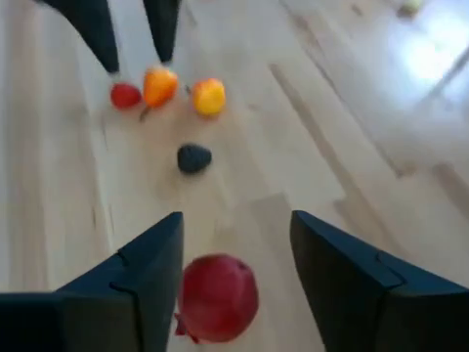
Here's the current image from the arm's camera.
Question: Should the TCP slide left or right to align with the red strawberry located at x=125, y=96?
Answer: Left

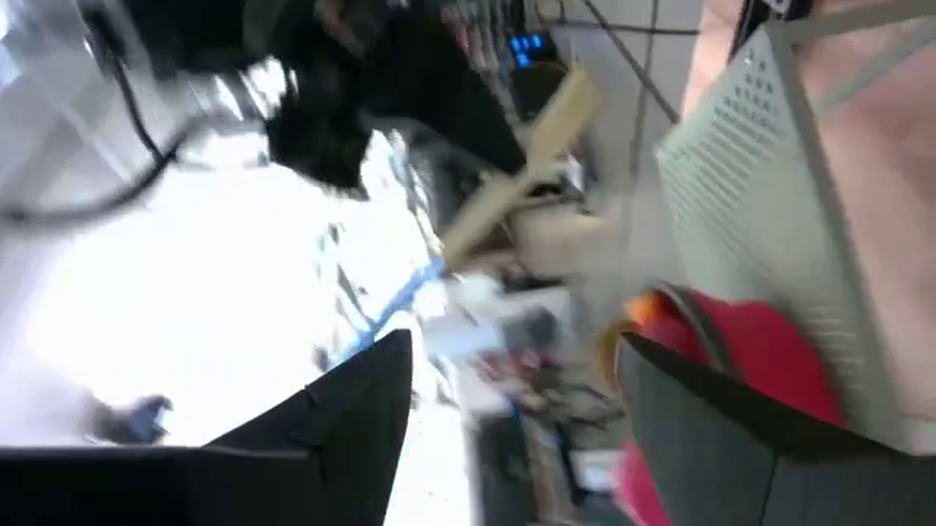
Question: Should the TCP slide left or right to align with the knife located at x=534, y=146?
Answer: Right

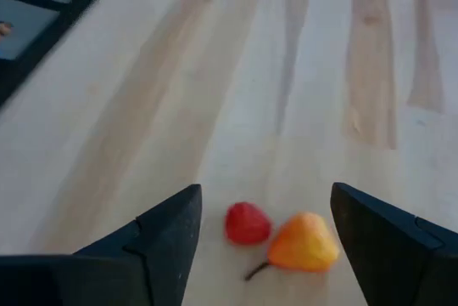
Question: Should the TCP slide left or right to align with the red berry located at x=248, y=223?
Answer: Left

